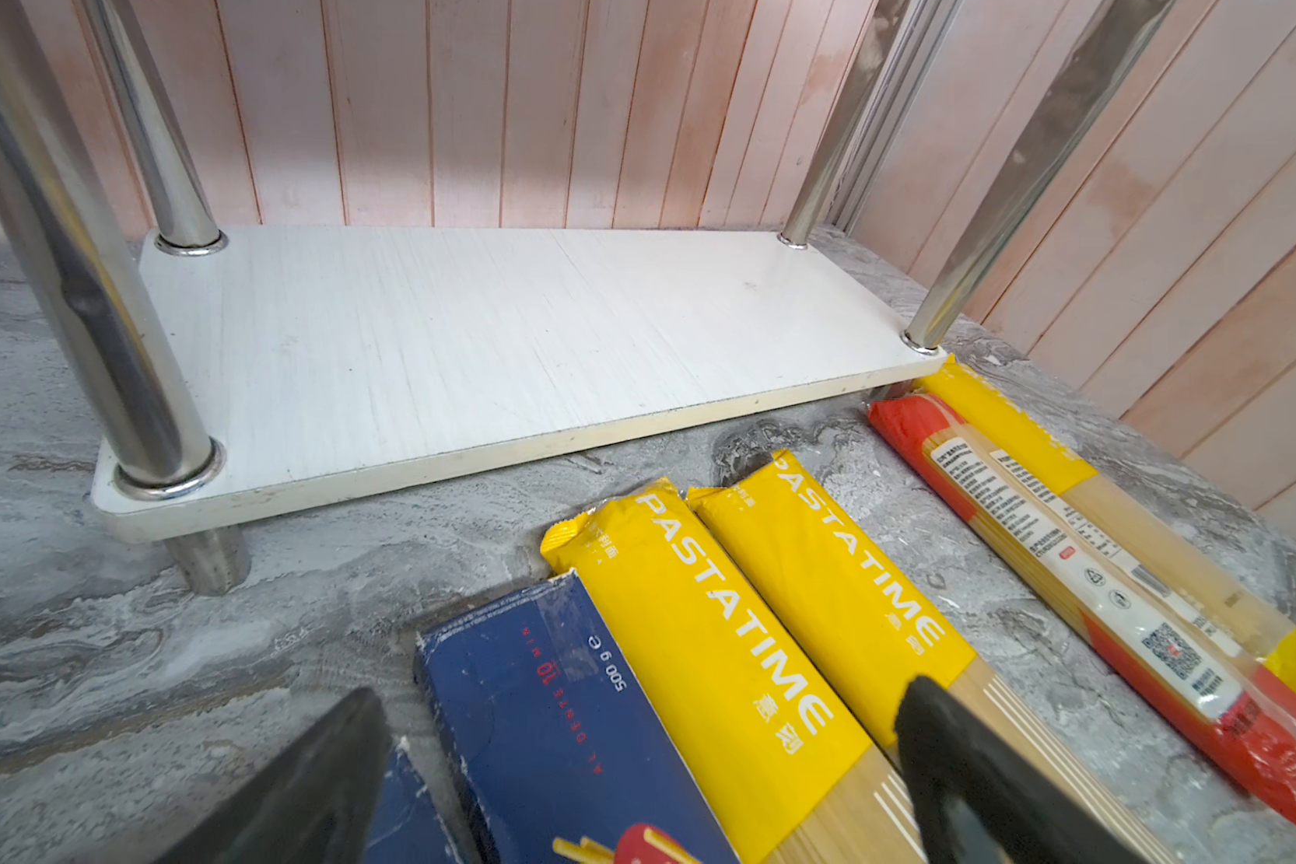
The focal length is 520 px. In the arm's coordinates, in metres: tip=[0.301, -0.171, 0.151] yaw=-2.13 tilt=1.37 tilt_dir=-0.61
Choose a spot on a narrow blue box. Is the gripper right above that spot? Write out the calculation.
Narrow blue box: pixel (575, 781)
Spot straight below the gripper: below the image
Error right in the image ≈ 0.001 m
Error up in the image ≈ 0.022 m
Image right, in the arm's axes = (cos(yaw), sin(yaw)) = (cos(-2.13), sin(-2.13)) = (-0.531, -0.848)
Image up, in the arm's axes = (-sin(yaw), cos(yaw)) = (0.848, -0.531)
Move = error right × image right + error up × image up = 0.001 × (-0.531, -0.848) + 0.022 × (0.848, -0.531) = (0.018, -0.013) m
Target = tip + move = (0.301, -0.171) + (0.018, -0.013) = (0.319, -0.184) m
Length of the move = √(0.018² + (-0.013)²) = 0.022 m
Lined up (within 0.02 m)? 0.022 ≥ 0.02, so no
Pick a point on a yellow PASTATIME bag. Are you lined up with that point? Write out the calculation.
Yellow PASTATIME bag: pixel (767, 736)
Spot straight below the gripper: below the image
Error right in the image ≈ 0.077 m
Error up in the image ≈ 0.043 m
Image right, in the arm's axes = (cos(yaw), sin(yaw)) = (cos(-2.13), sin(-2.13)) = (-0.531, -0.848)
Image up, in the arm's axes = (-sin(yaw), cos(yaw)) = (0.848, -0.531)
Move = error right × image right + error up × image up = 0.077 × (-0.531, -0.848) + 0.043 × (0.848, -0.531) = (-0.004, -0.088) m
Target = tip + move = (0.301, -0.171) + (-0.004, -0.088) = (0.297, -0.259) m
Length of the move = √((-0.004)² + (-0.088)²) = 0.088 m
Lined up (within 0.02 m)? 0.088 ≥ 0.02, so no
